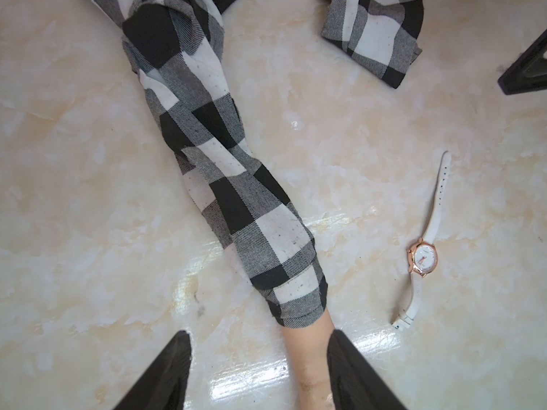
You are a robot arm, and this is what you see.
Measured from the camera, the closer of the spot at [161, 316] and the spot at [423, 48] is the spot at [161, 316].
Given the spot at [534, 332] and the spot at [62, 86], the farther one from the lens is the spot at [534, 332].
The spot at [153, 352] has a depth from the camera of 21.7cm.
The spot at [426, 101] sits 29.0cm from the camera.
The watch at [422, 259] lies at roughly 26.7cm from the camera.
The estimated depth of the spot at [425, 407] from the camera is 25.2cm.
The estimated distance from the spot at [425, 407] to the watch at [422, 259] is 13.7cm.
